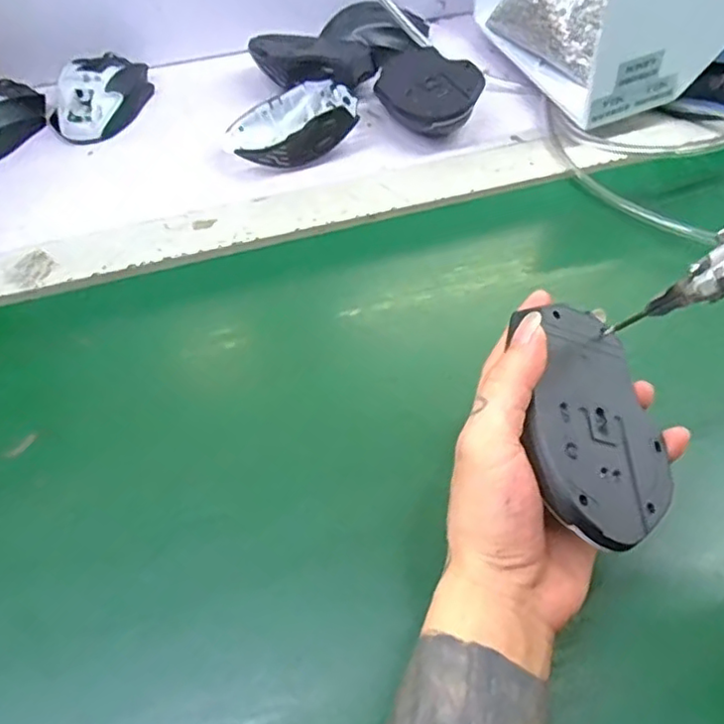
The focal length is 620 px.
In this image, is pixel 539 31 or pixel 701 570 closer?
pixel 701 570

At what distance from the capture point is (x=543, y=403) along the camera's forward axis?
26.2 centimetres

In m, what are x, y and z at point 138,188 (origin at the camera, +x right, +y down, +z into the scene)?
(-0.183, -0.142, 0.507)

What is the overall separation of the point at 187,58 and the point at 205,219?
27.0 centimetres

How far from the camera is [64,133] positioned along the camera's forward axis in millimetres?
556

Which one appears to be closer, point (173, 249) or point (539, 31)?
point (173, 249)

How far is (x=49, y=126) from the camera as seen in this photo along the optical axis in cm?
56.6

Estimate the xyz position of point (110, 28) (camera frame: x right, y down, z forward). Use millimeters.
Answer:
(-250, -331, 615)

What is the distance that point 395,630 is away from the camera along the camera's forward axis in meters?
0.316

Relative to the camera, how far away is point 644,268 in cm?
46.4

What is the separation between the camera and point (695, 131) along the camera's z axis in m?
0.547

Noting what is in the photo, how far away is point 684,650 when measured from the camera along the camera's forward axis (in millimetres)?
292

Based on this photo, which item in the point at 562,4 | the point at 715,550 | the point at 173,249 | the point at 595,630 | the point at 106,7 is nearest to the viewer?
the point at 595,630

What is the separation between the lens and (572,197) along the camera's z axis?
0.498 meters

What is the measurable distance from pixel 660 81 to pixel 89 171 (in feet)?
1.578

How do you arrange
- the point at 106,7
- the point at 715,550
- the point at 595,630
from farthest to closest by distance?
the point at 106,7
the point at 715,550
the point at 595,630

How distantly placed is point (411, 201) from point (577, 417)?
11.08 inches

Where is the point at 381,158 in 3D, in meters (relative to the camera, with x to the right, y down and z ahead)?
(0.017, -0.176, 0.537)

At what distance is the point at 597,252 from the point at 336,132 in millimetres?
229

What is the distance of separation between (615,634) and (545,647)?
0.214ft

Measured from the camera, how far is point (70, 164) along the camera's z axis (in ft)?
1.756

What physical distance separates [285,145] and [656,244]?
0.983 feet
